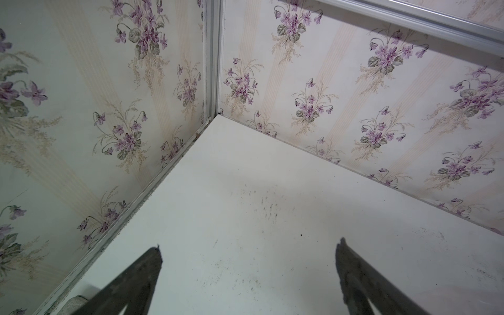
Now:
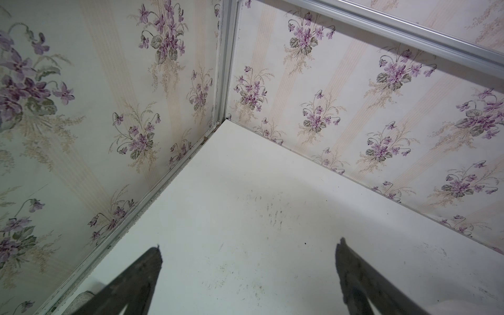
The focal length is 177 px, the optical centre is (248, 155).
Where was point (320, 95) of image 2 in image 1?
[312, 84]
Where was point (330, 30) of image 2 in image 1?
[318, 14]
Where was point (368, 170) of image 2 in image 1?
[364, 157]
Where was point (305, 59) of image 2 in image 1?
[294, 47]
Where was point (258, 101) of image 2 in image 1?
[249, 93]
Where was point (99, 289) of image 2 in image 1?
[94, 292]
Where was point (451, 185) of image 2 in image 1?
[447, 168]
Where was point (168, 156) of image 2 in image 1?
[159, 155]
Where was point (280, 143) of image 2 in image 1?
[274, 136]
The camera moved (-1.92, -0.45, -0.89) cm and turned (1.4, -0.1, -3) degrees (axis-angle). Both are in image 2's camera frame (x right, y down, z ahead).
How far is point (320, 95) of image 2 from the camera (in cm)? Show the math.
Same point in image 1: (312, 84)
Lens distortion: small
Without the rotation = (312, 84) rotated by (-1.4, 0.1, 3) degrees = (315, 92)
Parallax in x = 315 − 320 = -5 px, too small to triangulate
Depth by eye ≈ 50.9 cm
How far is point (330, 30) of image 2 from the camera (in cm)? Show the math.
Same point in image 1: (318, 14)
Lens distortion: small, but non-square pixels can throw off triangulation
Depth by eye ≈ 41.5 cm
